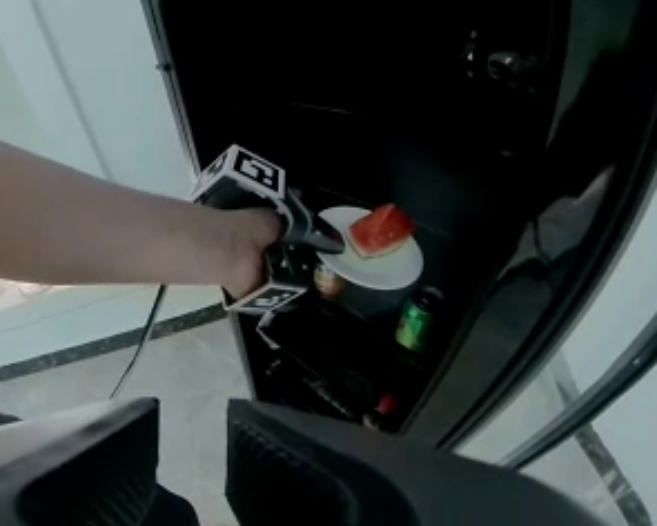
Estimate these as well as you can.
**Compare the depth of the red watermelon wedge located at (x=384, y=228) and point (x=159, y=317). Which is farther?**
point (x=159, y=317)

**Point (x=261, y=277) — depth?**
approximately 0.299 meters

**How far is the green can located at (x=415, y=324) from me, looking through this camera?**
approximately 0.567 meters

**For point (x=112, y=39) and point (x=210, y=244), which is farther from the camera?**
point (x=112, y=39)

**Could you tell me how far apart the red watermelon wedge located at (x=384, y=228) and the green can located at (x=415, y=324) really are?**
approximately 0.194 meters

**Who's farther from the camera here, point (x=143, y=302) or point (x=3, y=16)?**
point (x=143, y=302)

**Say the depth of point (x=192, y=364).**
approximately 1.071 meters

